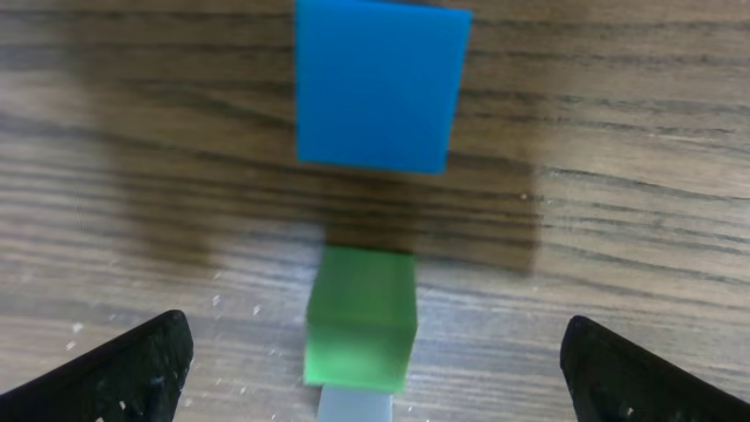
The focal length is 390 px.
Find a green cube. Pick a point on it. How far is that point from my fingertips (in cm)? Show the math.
Where the fingertips would meet: pixel (374, 333), depth ≈ 9.9 cm
Green cube: pixel (360, 317), depth ≈ 8.7 cm
Forward = object depth - fingertip depth = 8.7 - 9.9 = -1.2 cm
Right of the fingertips ≈ -0.3 cm
Down from the fingertips ≈ -0.7 cm
Distance = √(forward² + right² + down²) = √((-1.2)² + (-0.3)² + (-0.7)²) = 1.4 cm
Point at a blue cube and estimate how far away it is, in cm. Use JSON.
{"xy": [381, 81], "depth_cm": 6.1}
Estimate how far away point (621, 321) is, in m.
0.118
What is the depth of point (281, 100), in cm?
8.9
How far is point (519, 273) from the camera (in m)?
0.111
